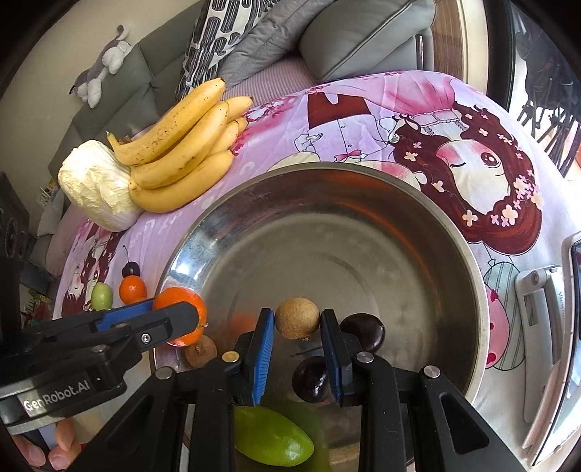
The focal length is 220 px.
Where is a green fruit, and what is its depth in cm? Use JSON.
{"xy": [272, 436], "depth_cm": 9.4}
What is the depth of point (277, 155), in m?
0.232
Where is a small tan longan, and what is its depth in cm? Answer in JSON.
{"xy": [297, 318], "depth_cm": 11.4}
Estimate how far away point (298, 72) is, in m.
0.352
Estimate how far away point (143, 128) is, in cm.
82.3
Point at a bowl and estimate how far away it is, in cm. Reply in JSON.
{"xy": [363, 174], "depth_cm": 14.1}
